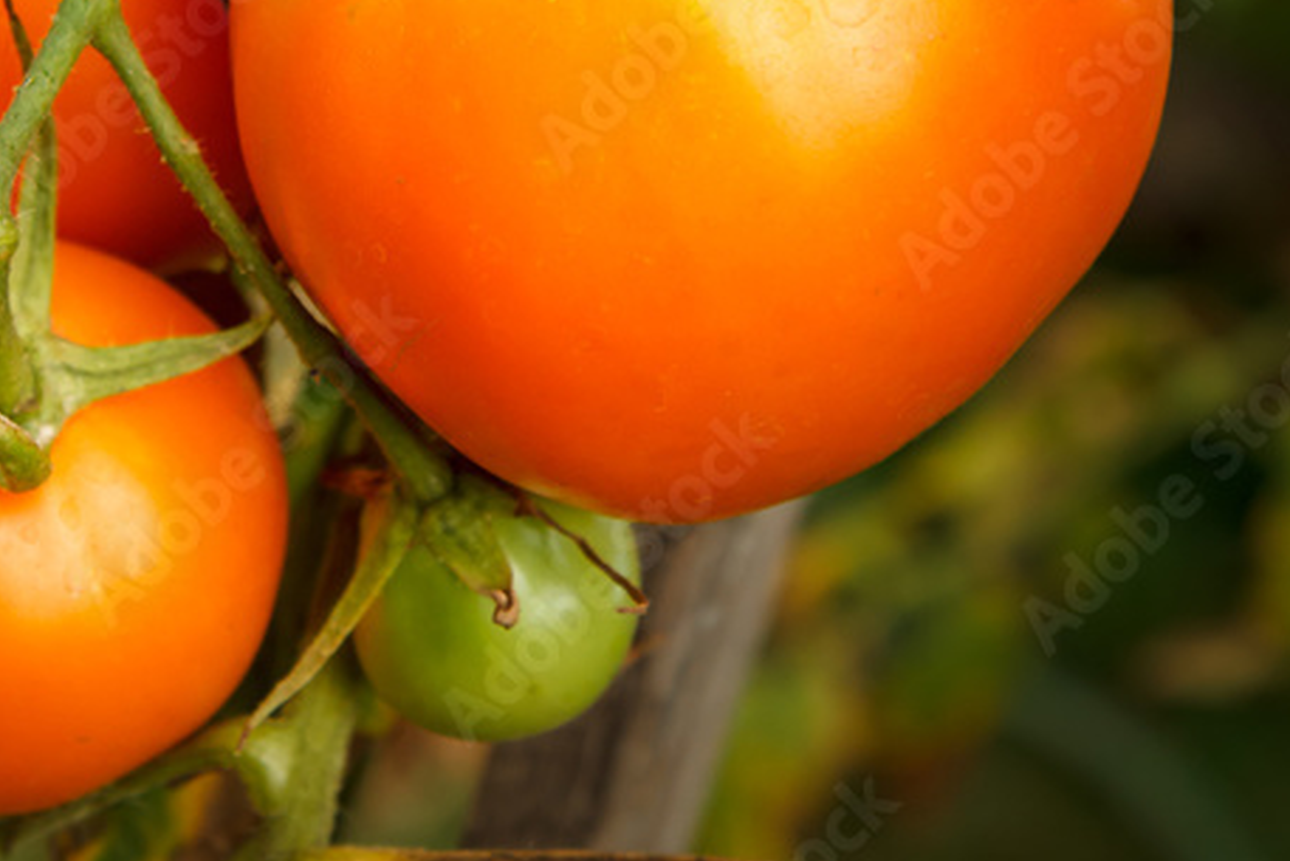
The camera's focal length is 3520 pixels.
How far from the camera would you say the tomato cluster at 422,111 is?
~27.4cm.

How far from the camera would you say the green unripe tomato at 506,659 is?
~30.0cm.

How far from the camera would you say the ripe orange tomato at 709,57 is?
~26.7cm.

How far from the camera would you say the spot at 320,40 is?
~27.9cm.

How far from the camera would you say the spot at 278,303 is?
~29.6cm.

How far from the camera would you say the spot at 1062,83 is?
~27.6cm.

